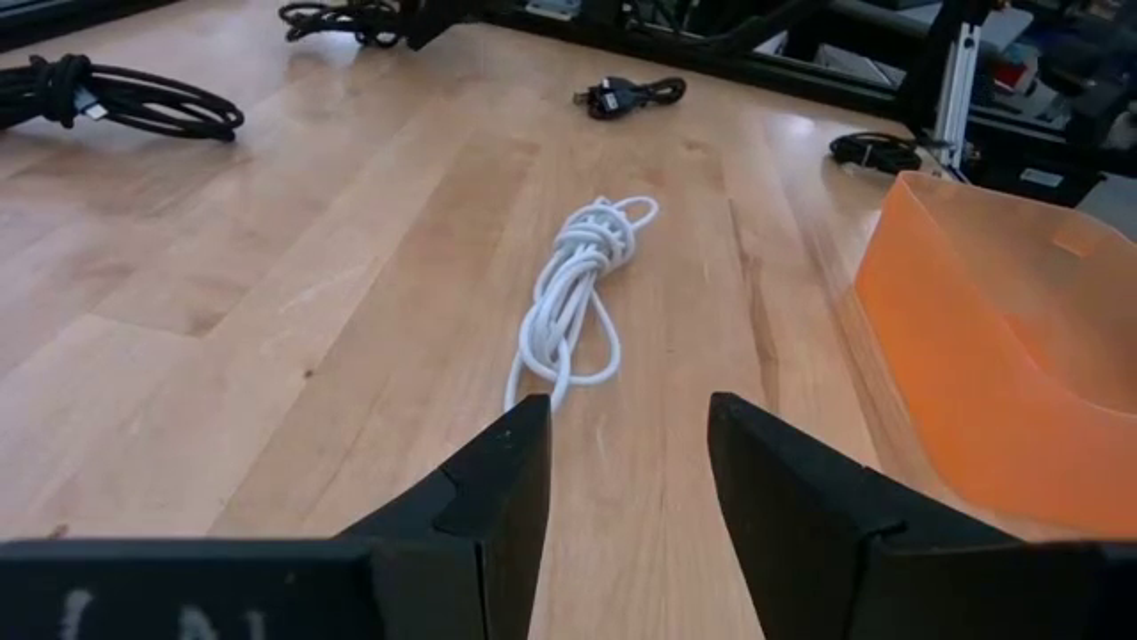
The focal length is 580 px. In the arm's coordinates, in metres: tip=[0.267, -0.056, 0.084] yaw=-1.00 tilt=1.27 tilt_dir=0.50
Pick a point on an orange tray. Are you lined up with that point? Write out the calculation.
Orange tray: pixel (997, 276)
Where the gripper would land if it went straight down: below the picture
Offset right in the picture ≈ 0.259 m
Offset up in the picture ≈ 0.213 m
Picture right, in the arm's axes = (cos(yaw), sin(yaw)) = (cos(-1.00), sin(-1.00)) = (0.540, -0.841)
Picture up, in the arm's axes = (-sin(yaw), cos(yaw)) = (0.841, 0.540)
Move = offset right × picture right + offset up × picture up = 0.259 × (0.540, -0.841) + 0.213 × (0.841, 0.540) = (0.319, -0.103) m
Target = tip + move = (0.267, -0.056) + (0.319, -0.103) = (0.586, -0.159) m
Distance to move = √(0.319² + (-0.103)²) = 0.335 m
Lined up (within 0.02 m)? 0.335 ≥ 0.02, so no
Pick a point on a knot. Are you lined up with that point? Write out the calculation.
Knot: pixel (61, 77)
Where the gripper would land if it went straight down: below the picture
Offset right in the picture ≈ -0.263 m
Offset up in the picture ≈ 0.227 m
Picture right, in the arm's axes = (cos(yaw), sin(yaw)) = (cos(-1.00), sin(-1.00)) = (0.540, -0.841)
Picture up, in the arm's axes = (-sin(yaw), cos(yaw)) = (0.841, 0.540)
Move = offset right × picture right + offset up × picture up = -0.263 × (0.540, -0.841) + 0.227 × (0.841, 0.540) = (0.049, 0.344) m
Target = tip + move = (0.267, -0.056) + (0.049, 0.344) = (0.316, 0.288) m
Distance to move = √(0.049² + 0.344²) = 0.347 m
Lined up (within 0.02 m)? 0.347 ≥ 0.02, so no
